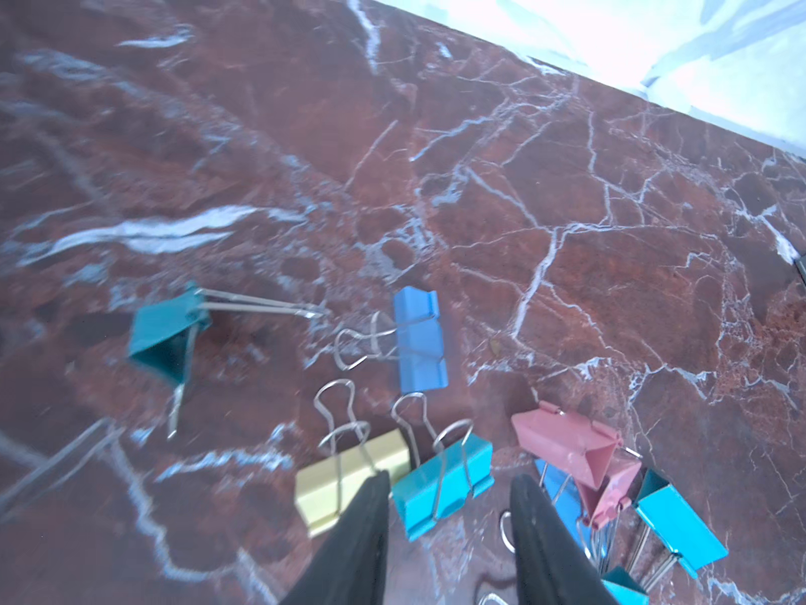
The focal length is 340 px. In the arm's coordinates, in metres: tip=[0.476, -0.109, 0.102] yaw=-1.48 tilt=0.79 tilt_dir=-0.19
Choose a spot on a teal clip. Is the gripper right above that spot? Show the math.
Teal clip: pixel (441, 484)
Spot straight below the gripper: (408, 457)
Error right in the picture ≈ 0.015 m
Error up in the picture ≈ -0.010 m
Picture right, in the arm's axes = (cos(yaw), sin(yaw)) = (cos(-1.48), sin(-1.48)) = (0.091, -0.996)
Picture up, in the arm's axes = (-sin(yaw), cos(yaw)) = (0.996, 0.091)
Move = error right × picture right + error up × picture up = 0.015 × (0.091, -0.996) + (-0.010) × (0.996, 0.091) = (-0.009, -0.016) m
New position = tip + move = (0.476, -0.109) + (-0.009, -0.016) = (0.467, -0.125) m
Distance to move = √((-0.009)² + (-0.016)²) = 0.018 m
Lined up (within 0.02 m)? 0.018 < 0.02, so yes
